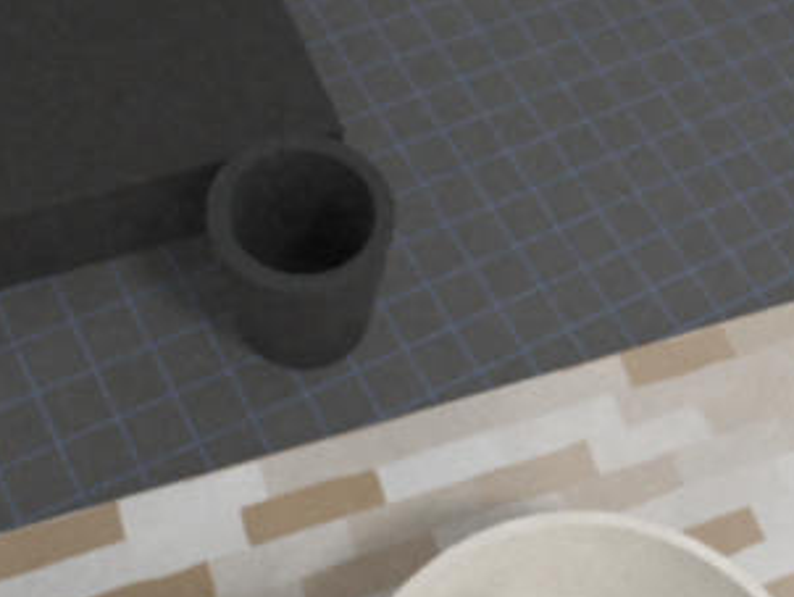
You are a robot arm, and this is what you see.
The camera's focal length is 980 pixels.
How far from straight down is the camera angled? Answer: Approximately 27°
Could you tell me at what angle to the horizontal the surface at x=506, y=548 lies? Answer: Approximately 80°
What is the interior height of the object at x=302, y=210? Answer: Approximately 4.7cm
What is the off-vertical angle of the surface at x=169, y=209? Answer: Approximately 0°
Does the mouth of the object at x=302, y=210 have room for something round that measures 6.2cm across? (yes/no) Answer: No
